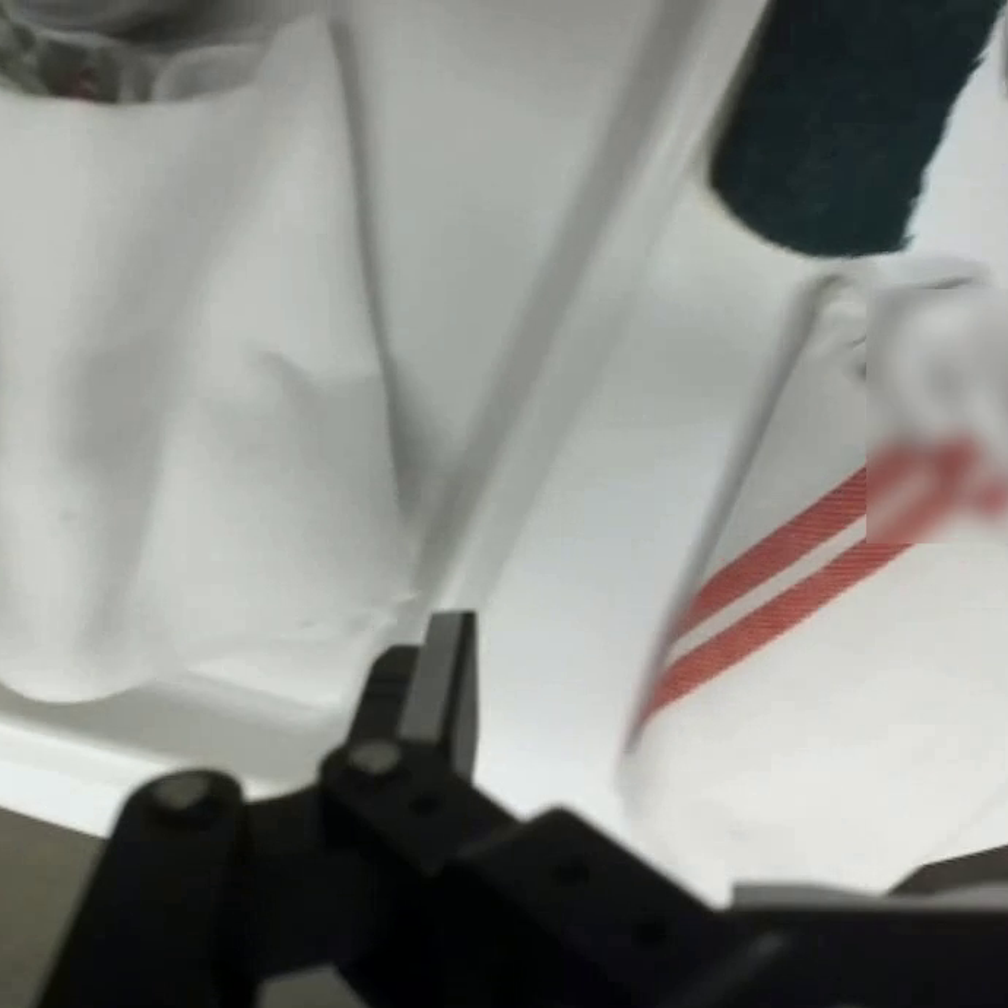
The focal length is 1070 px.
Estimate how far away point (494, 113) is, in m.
0.25
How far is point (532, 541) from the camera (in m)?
0.30
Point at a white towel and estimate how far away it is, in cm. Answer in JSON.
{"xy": [116, 491], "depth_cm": 25.0}
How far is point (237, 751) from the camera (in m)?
0.30
